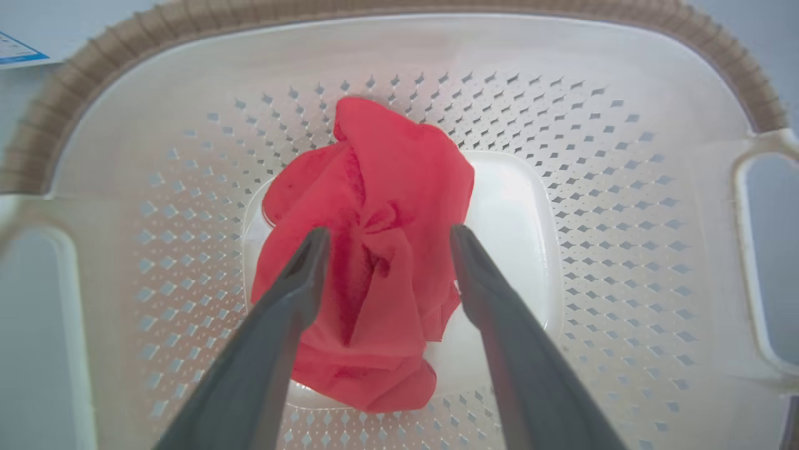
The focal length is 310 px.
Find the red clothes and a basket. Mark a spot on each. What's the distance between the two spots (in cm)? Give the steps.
Red clothes: pixel (368, 250), depth ≈ 14.8 cm
Basket: pixel (625, 188), depth ≈ 20.8 cm
Offset in the image plane ≈ 17.3 cm
Depth offset = 20.8 − 14.8 = 6.0 cm
Straight-line distance = √(offset in the image plane² + depth offset²) = √(17.3² + 6.0²) = 18.3 cm
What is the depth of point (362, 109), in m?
0.169
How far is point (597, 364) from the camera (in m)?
0.222
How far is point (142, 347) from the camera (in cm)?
12.7
